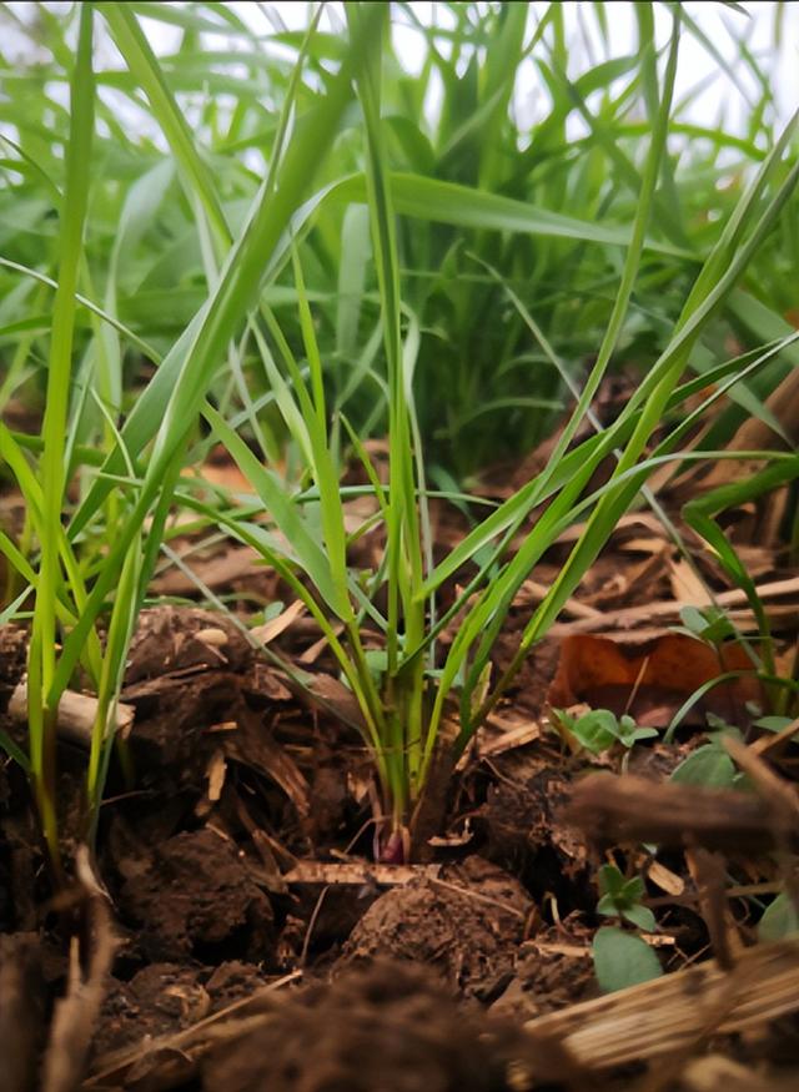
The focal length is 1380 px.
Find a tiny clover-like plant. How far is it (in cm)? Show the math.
Position in the image: (621, 942)
Edges: (614, 865), (626, 987)
Apparent size = √((626 − 614)² + (987 − 865)²) = 123 px
True size ≈ 2.4 cm
Depth = focal length × true size ÷ apparent size = 1380 × 2.4 ÷ 123 = 26.9 cm
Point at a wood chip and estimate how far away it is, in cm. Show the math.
Position in the image: (74, 714)
Edges: (9, 703), (132, 724)
Apparent size = √((132 − 9)² + (724 − 703)²) = 125 px
True size ≈ 2.9 cm
Depth = focal length × true size ÷ apparent size = 1380 × 2.9 ÷ 125 = 32.0 cm
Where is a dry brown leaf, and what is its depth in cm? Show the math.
Position in the image: (648, 675)
Edges: (556, 673), (758, 683)
Apparent size = √((758 − 556)² + (683 − 673)²) = 202 px
True size ≈ 5.3 cm
Depth = focal length × true size ÷ apparent size = 1380 × 5.3 ÷ 202 = 36.2 cm
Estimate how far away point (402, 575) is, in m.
0.325
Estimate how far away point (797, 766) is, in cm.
32.6
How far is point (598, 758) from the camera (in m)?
0.335
